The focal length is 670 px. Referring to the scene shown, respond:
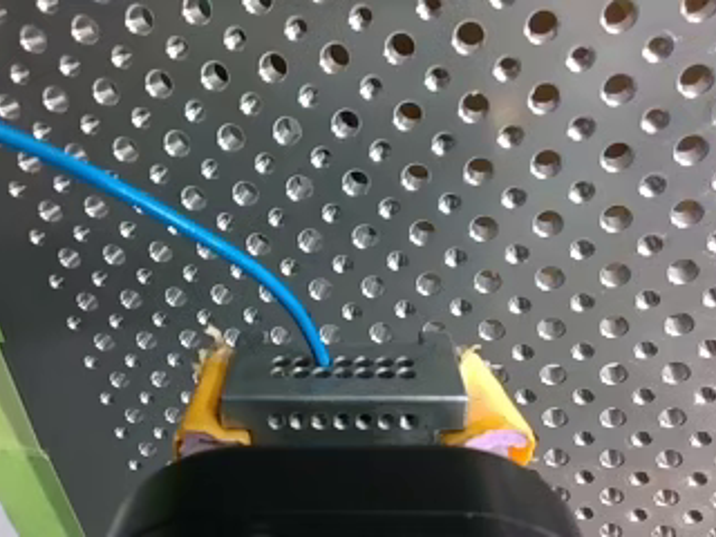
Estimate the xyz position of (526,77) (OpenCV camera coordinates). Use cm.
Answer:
(4.9, -5.5, 19.9)

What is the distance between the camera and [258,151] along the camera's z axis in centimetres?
22.6

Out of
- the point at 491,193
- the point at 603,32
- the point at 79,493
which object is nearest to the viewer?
the point at 603,32

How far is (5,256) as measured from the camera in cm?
26.8

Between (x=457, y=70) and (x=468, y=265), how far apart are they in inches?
2.56

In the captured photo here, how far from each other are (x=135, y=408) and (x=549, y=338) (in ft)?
0.591

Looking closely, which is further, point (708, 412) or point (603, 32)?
point (708, 412)

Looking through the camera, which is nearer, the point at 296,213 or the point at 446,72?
the point at 446,72

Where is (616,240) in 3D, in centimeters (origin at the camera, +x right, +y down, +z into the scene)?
(8.2, -0.9, 21.8)

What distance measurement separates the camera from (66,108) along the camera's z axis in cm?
23.2

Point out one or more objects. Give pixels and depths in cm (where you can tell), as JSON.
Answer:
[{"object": "dark connector block", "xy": [345, 379], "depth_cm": 11.6}, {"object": "blue cable", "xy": [135, 198]}, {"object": "perforated table", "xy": [582, 224], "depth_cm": 21.8}]

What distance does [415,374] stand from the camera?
0.118 m

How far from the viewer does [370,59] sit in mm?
205

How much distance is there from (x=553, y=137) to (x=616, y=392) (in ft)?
0.324

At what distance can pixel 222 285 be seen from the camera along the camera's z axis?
25.5cm

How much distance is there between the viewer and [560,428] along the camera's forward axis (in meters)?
0.258

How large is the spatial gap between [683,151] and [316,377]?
0.469 ft

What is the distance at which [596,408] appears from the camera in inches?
9.87
